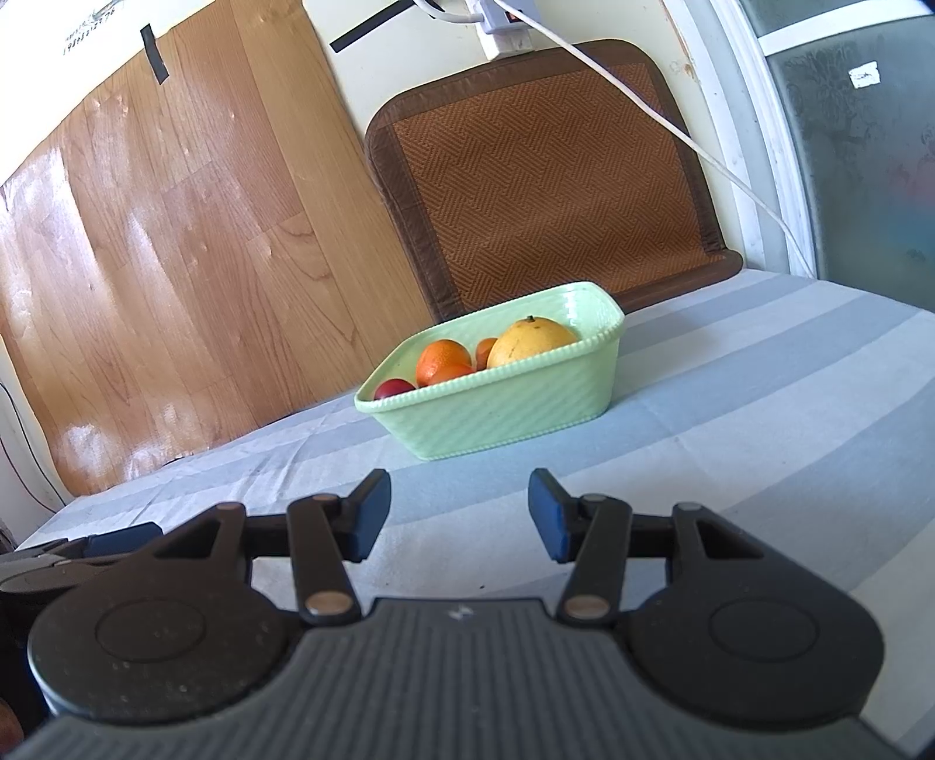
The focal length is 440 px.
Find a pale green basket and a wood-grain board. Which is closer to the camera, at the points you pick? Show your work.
Pale green basket: at (556, 389), depth ≈ 23.1 cm
Wood-grain board: at (205, 270), depth ≈ 47.2 cm
Depths: 23.1 < 47.2
Answer: pale green basket
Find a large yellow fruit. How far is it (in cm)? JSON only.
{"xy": [530, 336], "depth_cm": 24.5}
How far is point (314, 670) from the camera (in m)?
0.042
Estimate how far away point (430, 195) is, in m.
0.441
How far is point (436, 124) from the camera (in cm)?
40.7
